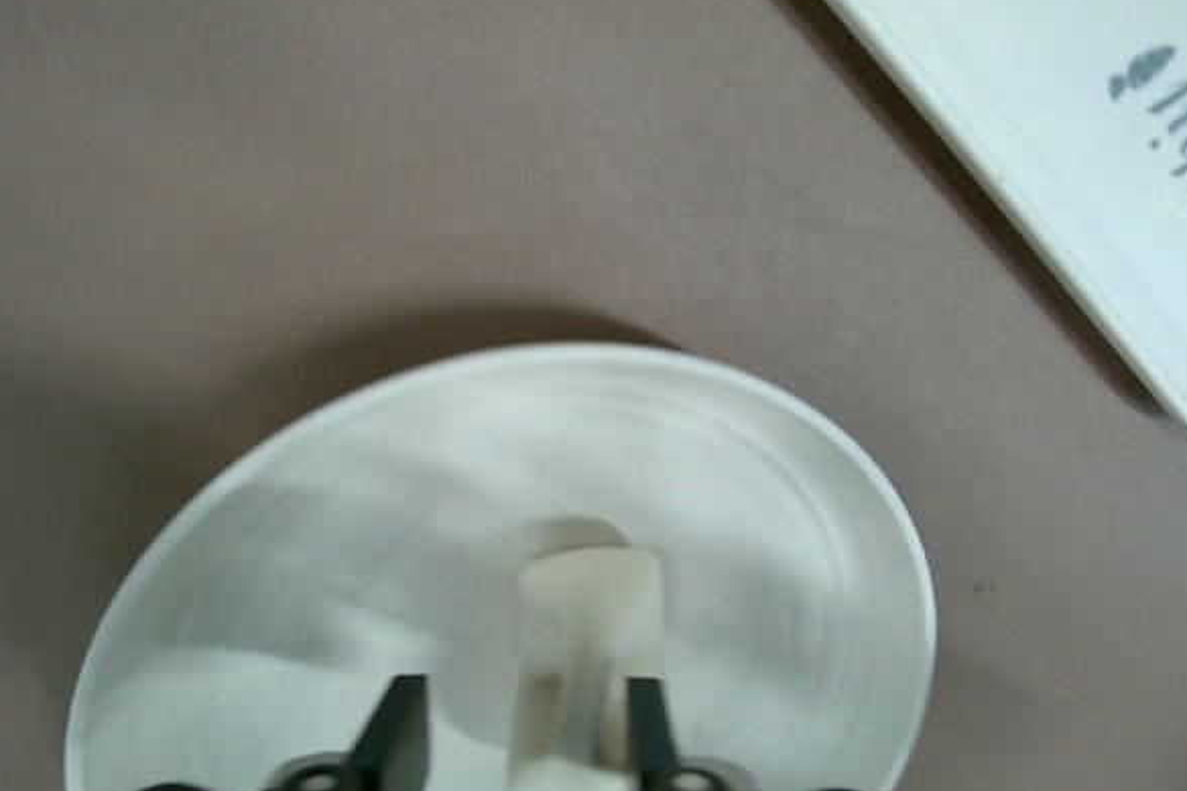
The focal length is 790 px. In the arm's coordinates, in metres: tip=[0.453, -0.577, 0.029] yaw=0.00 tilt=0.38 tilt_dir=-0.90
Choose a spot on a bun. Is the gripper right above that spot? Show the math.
Bun: at (578, 661)
Spot straight below the gripper: (524, 752)
Gap right in the image ≈ 0.012 m
Gap up in the image ≈ 0.023 m
Image right, in the arm's axes = (cos(yaw), sin(yaw)) = (cos(0.00), sin(0.00)) = (1.000, 0.000)
Image up, in the arm's axes = (-sin(yaw), cos(yaw)) = (0.000, 1.000)
Move = gap right × image right + gap up × image up = 0.012 × (1.000, 0.000) + 0.023 × (0.000, 1.000) = (0.012, 0.023) m
Goal = tip + move = (0.453, -0.577) + (0.012, 0.023) = (0.465, -0.554) m
Length of the move = √(0.012² + 0.023²) = 0.026 m
Lined up (within 0.02 m)? 0.026 ≥ 0.02, so no
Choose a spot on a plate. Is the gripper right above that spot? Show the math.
Plate: at (732, 487)
Spot straight below the gripper: (524, 752)
Gap right in the image ≈ 0.050 m
Gap up in the image ≈ 0.050 m
Image right, in the arm's axes = (cos(yaw), sin(yaw)) = (cos(0.00), sin(0.00)) = (1.000, 0.000)
Image up, in the arm's axes = (-sin(yaw), cos(yaw)) = (0.000, 1.000)
Move = gap right × image right + gap up × image up = 0.050 × (1.000, 0.000) + 0.050 × (0.000, 1.000) = (0.050, 0.050) m
Goal = tip + move = (0.453, -0.577) + (0.050, 0.050) = (0.503, -0.527) m
Length of the move = √(0.050² + 0.050²) = 0.071 m
Lined up (within 0.02 m)? 0.071 ≥ 0.02, so no
